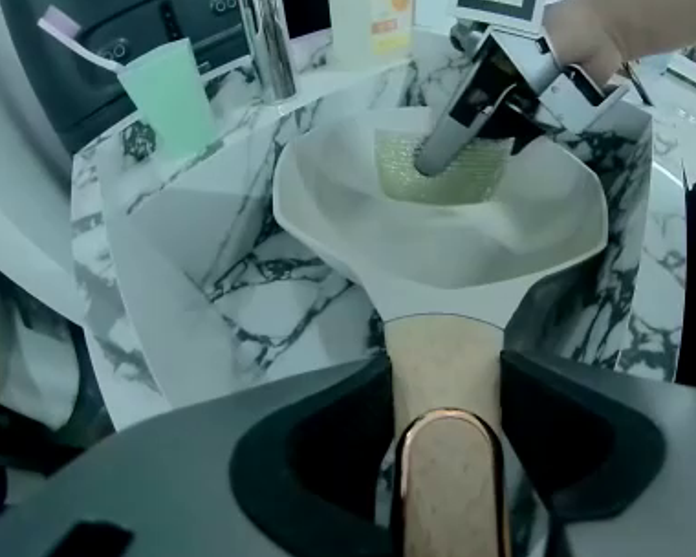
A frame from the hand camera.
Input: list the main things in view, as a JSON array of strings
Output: ["cream pan with wood-look handle", "green textured scrubber", "chrome tap", "green cup", "toothbrush", "bottle with orange and yellow label", "marble-patterned sink", "second gripper tool", "hand"]
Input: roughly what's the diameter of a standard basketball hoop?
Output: about 46 cm (18 inches)
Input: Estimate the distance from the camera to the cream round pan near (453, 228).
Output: 0.296 m
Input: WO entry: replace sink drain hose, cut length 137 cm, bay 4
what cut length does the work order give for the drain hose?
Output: 137 cm
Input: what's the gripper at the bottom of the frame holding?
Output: a pan by its handle
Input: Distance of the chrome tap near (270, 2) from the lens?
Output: 0.194 m
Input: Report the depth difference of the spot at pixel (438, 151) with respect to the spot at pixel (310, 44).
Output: -0.097 m
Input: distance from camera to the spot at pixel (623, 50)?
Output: 0.088 m
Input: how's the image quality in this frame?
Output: It's a bit soft and hazy with a cool greenish tint, but the main objects are still easy to make out.
